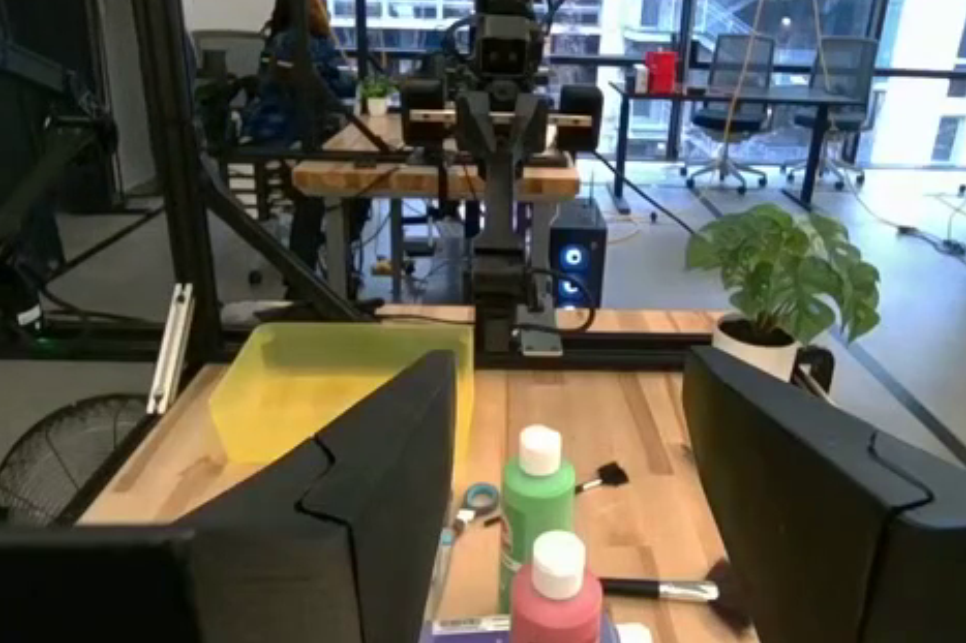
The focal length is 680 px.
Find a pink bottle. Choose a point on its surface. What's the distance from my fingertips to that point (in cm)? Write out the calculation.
Where the fingertips would meet: pixel (585, 387), depth ≈ 10.9 cm
Pink bottle: pixel (555, 586), depth ≈ 34.4 cm
Forward = object depth - fingertip depth = 34.4 - 10.9 = 23.5 cm
Right of the fingertips ≈ 0.8 cm
Down from the fingertips ≈ 14.2 cm
Total distance = sqrt(forward^2 + right^2 + down^2) = sqrt(23.5^2 + 0.8^2 + 14.2^2) = 27.5 cm
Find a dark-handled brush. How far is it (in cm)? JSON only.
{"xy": [611, 472], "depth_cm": 66.0}
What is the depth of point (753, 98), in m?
4.391
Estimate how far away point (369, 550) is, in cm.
6.4
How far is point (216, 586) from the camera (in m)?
0.038
